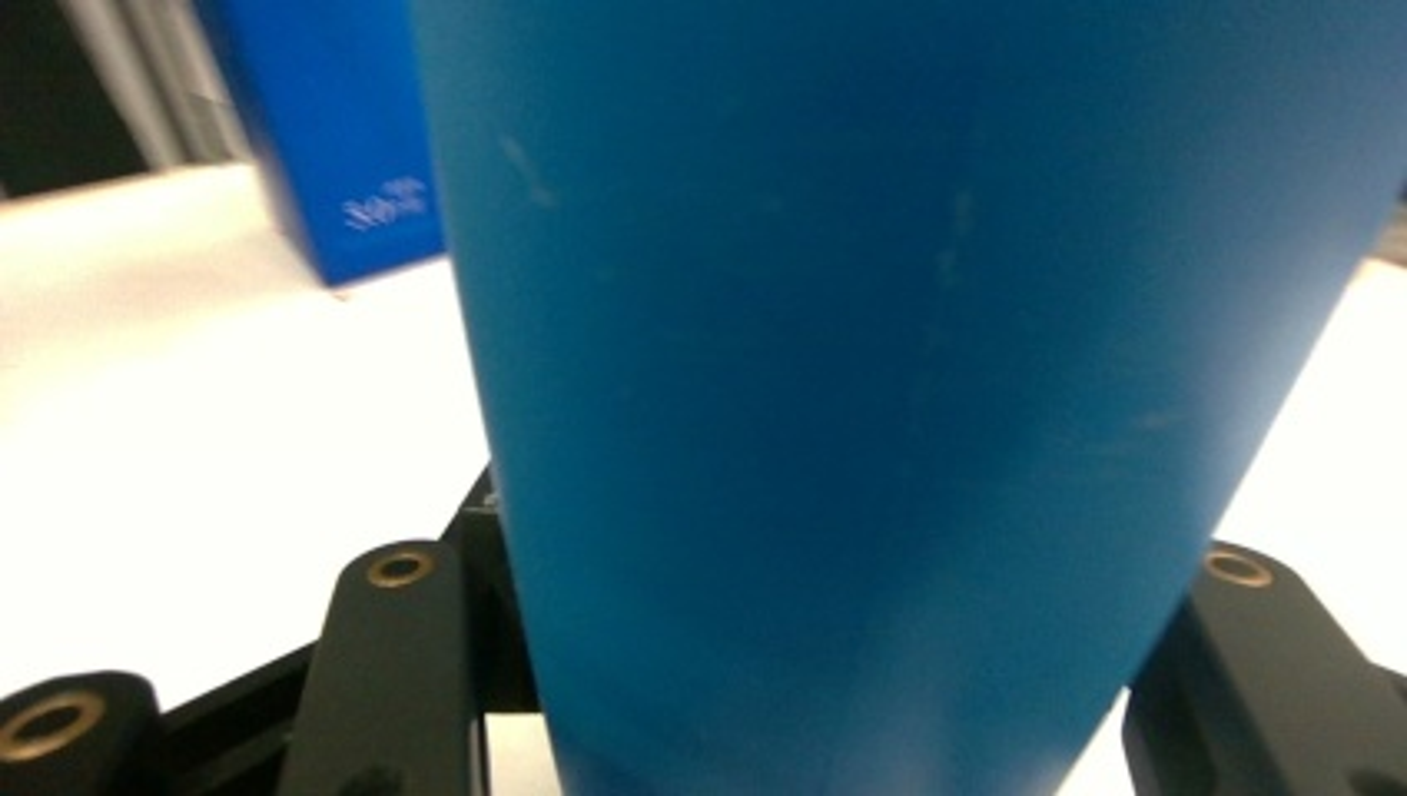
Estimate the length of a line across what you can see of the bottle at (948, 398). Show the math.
Physical size ≈ 5.4 cm
Opposite edges: (482, 398), (1282, 398)
Size in the image = 1282 - 482 = 800 px
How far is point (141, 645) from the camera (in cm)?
17.7
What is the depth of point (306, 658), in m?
0.072
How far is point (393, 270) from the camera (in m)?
0.336
